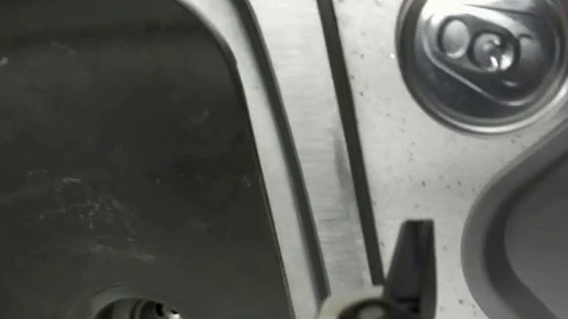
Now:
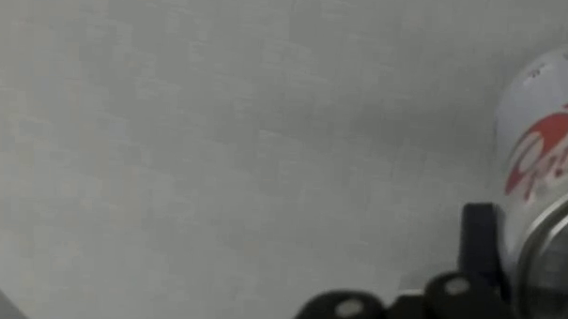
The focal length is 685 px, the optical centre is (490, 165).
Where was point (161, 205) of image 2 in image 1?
out of view
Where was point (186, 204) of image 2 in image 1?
out of view
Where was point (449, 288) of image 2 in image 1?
on the gripper
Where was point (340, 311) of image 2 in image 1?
on the gripper
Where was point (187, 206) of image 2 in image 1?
out of view
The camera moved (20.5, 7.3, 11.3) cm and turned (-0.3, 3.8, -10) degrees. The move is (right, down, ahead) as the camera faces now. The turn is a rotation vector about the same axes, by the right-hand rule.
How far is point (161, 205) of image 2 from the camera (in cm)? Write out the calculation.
Same point in image 1: out of view, so can't triangulate
Depth by eye ≈ 24.1 cm
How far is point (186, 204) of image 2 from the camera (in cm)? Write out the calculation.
Same point in image 1: out of view, so can't triangulate
Depth by eye ≈ 24.1 cm
